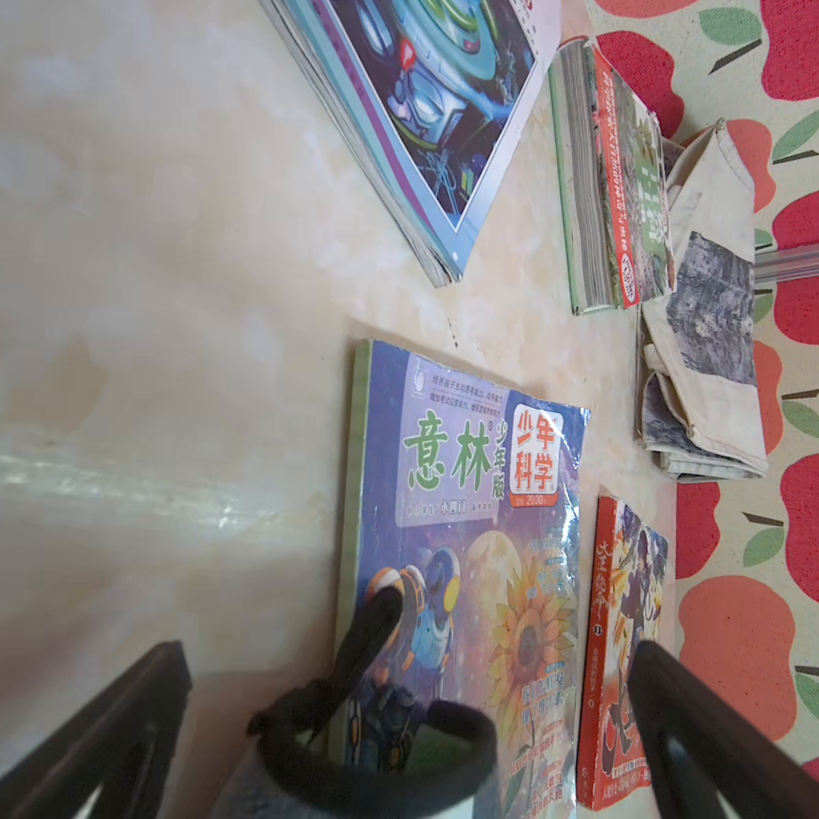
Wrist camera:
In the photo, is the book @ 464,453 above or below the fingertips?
above

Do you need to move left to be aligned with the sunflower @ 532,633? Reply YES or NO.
NO

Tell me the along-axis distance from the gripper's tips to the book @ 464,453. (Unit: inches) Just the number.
4

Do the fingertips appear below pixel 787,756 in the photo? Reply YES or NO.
NO

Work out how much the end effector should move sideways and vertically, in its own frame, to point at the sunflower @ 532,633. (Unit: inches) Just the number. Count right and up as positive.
(3, -5)

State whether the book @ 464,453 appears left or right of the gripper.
right

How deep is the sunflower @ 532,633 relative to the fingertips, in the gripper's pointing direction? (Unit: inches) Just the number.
4

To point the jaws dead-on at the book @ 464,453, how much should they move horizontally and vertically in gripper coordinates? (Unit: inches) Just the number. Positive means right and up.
(1, -1)

